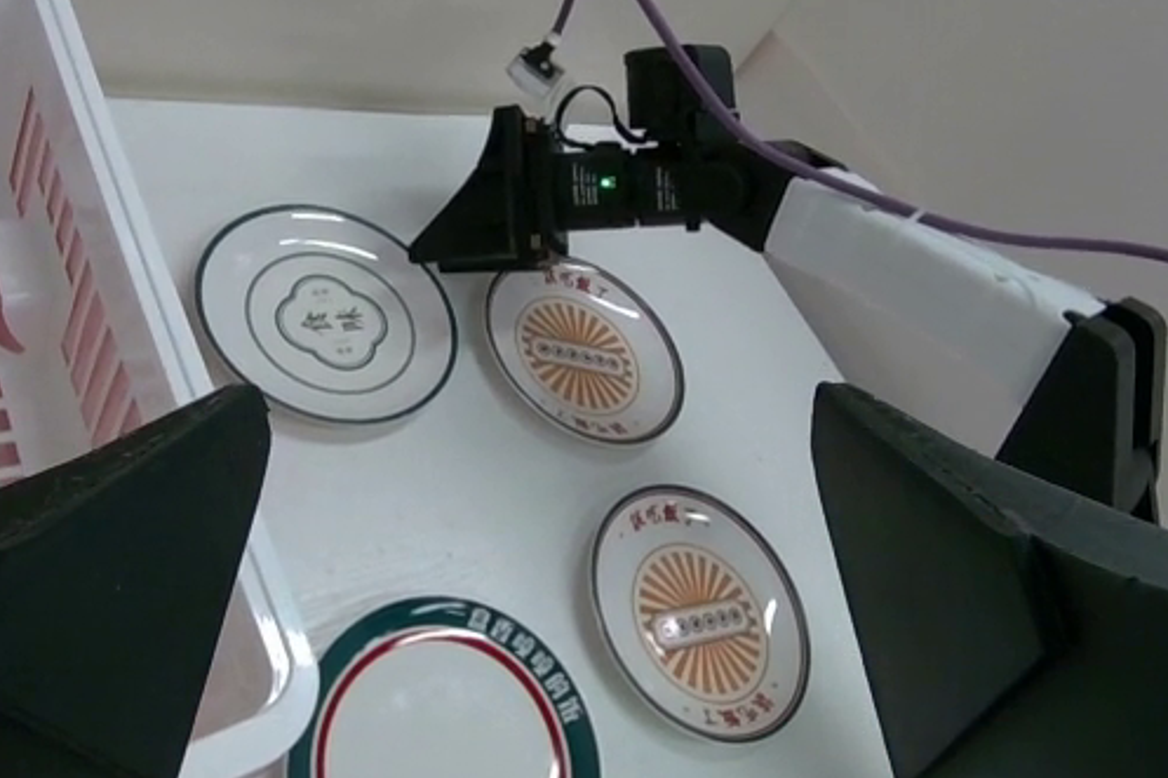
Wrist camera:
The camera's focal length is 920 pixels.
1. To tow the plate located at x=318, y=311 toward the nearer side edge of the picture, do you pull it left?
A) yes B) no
A)
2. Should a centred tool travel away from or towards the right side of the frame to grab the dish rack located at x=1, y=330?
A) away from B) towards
A)
